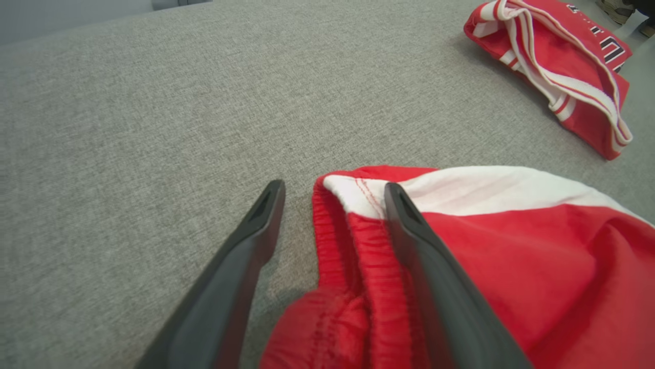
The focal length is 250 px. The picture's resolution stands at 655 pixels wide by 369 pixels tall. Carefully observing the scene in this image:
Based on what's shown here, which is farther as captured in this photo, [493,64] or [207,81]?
[493,64]

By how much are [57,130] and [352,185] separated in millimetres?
136

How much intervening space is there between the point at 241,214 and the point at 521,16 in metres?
0.216

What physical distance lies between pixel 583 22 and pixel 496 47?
0.390 feet

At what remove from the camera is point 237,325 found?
6.6cm

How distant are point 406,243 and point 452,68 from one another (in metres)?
0.155

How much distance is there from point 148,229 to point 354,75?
0.136 m

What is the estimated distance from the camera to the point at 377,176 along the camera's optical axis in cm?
12.4

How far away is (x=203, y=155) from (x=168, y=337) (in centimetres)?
7.9

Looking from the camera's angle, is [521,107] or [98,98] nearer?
[98,98]

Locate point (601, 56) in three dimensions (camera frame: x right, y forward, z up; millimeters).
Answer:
(223, 189, 100)

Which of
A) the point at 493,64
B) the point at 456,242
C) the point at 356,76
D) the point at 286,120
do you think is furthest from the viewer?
the point at 493,64

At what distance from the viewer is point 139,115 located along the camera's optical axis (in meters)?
0.118

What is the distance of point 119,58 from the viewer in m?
0.132

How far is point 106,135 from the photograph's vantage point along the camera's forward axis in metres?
0.110

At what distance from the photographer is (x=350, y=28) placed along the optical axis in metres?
0.180

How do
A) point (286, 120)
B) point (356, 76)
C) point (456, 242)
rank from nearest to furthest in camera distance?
point (456, 242) < point (286, 120) < point (356, 76)

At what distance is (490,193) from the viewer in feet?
0.423

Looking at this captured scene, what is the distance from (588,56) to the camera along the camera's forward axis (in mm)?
184

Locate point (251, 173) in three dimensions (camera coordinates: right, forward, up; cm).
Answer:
(-3.5, 11.5, 0.3)

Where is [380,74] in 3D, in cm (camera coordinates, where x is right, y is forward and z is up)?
(3.5, 16.2, 6.8)

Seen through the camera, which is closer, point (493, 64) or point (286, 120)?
point (286, 120)

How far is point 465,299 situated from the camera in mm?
62
